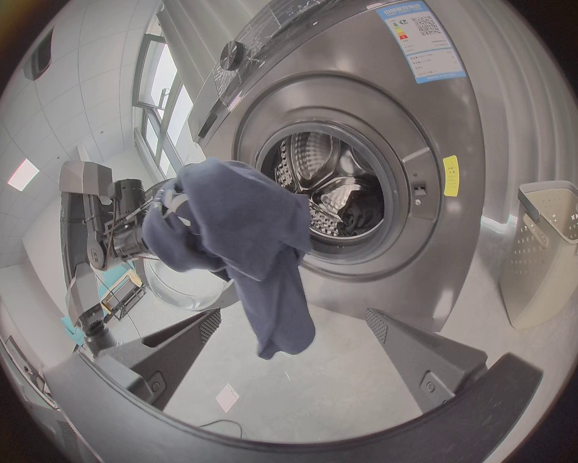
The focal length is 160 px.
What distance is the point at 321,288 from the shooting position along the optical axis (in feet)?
1.618

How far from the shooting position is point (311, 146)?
0.531 meters

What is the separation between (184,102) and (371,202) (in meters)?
2.118

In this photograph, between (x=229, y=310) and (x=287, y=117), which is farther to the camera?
(x=229, y=310)

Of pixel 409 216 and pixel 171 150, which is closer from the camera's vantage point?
pixel 409 216

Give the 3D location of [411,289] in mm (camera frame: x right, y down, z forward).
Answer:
(267, 129, 278)

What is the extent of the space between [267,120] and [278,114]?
0.099 feet

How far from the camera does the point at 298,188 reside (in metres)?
0.671

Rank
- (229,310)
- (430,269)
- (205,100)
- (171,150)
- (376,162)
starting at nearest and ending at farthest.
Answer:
(376,162)
(430,269)
(205,100)
(229,310)
(171,150)

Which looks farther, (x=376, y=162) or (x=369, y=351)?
(x=369, y=351)

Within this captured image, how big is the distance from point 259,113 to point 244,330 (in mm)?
830

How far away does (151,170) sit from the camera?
8.188 ft

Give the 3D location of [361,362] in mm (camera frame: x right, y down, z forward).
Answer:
(218, 403, 360)

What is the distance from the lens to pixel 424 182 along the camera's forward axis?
6.67 inches

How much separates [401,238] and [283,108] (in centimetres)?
30.2

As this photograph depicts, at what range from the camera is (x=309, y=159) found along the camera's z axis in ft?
1.875

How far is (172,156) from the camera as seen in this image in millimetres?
1997

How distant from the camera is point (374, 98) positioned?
143 millimetres

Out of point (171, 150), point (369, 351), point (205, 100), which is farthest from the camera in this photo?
point (171, 150)

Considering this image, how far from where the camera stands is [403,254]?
0.830ft

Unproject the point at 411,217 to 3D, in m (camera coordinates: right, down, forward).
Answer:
(0.193, -0.021, 0.210)

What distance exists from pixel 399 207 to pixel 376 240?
0.272 ft

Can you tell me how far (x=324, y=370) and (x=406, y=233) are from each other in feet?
1.567
